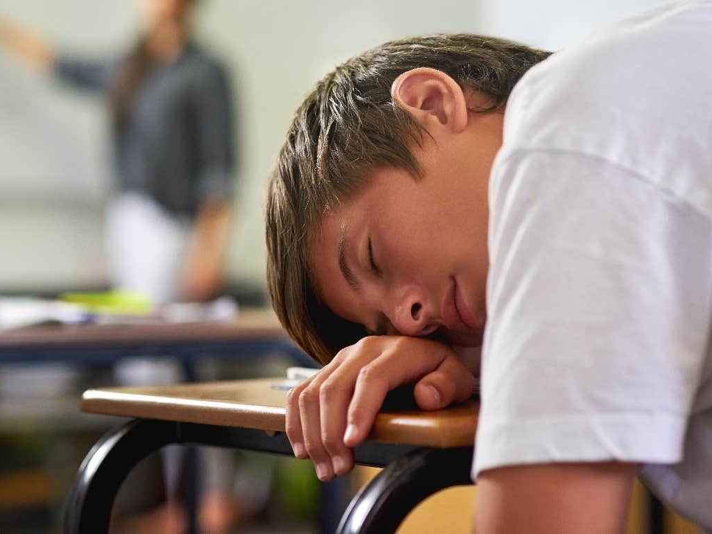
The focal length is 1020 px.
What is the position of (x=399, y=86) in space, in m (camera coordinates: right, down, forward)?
(0.03, -0.14, 0.78)

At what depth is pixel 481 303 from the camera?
0.74 meters

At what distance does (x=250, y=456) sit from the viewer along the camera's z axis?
3571 mm

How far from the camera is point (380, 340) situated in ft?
2.39

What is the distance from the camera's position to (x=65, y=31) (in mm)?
3650

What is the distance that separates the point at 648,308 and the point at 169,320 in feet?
5.04

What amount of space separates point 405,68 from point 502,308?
35 cm

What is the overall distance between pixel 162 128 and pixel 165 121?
3 centimetres

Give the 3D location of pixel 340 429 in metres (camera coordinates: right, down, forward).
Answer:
(-0.01, 0.10, 0.64)

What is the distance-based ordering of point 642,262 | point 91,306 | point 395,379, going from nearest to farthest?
point 642,262 → point 395,379 → point 91,306

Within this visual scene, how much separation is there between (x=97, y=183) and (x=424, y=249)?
10.2 ft

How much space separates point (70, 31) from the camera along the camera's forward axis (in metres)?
3.66

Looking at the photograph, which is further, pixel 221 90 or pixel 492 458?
pixel 221 90

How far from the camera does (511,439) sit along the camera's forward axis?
0.51m

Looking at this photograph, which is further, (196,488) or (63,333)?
(196,488)

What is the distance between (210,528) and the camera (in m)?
3.24

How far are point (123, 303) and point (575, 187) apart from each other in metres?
1.76

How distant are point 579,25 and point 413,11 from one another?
1.90m

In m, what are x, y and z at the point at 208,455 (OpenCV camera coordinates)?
(-0.50, 0.63, 3.42)

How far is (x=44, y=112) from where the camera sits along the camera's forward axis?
3616 mm

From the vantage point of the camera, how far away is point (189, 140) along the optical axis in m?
3.62

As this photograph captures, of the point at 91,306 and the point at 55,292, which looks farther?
the point at 55,292

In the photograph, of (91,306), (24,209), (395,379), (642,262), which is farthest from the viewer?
(24,209)
